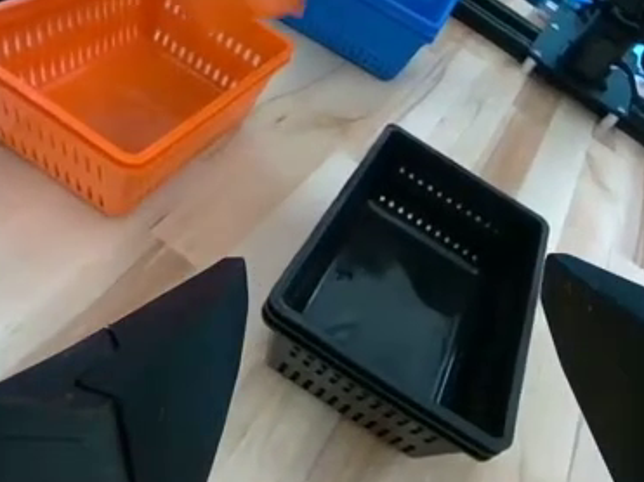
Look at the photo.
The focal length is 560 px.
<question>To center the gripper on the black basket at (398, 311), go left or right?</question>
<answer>right</answer>
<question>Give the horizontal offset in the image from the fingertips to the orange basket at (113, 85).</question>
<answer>15.4 cm left</answer>
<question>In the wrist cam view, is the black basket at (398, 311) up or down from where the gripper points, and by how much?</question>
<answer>12.0 cm down</answer>
